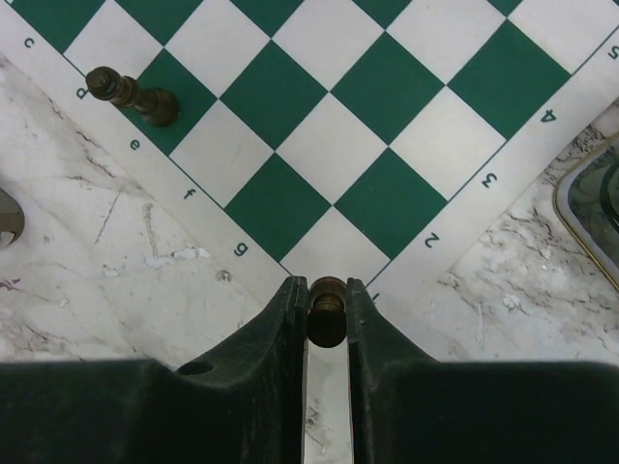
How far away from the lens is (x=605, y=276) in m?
0.17

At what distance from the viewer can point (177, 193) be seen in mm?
207

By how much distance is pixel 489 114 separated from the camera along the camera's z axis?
7.09 inches

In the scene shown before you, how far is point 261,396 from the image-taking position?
2.41 inches

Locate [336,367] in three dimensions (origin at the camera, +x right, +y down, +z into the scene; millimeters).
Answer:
(13, 64, 198)

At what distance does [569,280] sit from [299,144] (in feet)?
0.45

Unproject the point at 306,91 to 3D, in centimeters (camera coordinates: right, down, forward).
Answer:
(-0.1, -6.5, 19.4)

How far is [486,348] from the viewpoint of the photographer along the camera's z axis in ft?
0.61

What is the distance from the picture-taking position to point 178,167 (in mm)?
207

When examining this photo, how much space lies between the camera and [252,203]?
20.1 cm

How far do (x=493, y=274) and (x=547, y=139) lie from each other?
0.06 metres

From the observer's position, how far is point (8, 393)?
0.03 metres

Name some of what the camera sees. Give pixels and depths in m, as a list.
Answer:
- bench [124, 280]: 0.215 m
- board [356, 87]: 0.190 m

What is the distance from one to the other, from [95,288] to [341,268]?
0.12 meters

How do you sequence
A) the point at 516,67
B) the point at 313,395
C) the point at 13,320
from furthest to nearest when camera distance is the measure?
the point at 13,320, the point at 313,395, the point at 516,67

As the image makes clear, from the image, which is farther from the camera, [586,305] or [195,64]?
[195,64]

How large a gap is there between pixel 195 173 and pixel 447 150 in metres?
0.12

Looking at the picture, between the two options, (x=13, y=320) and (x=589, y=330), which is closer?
(x=589, y=330)
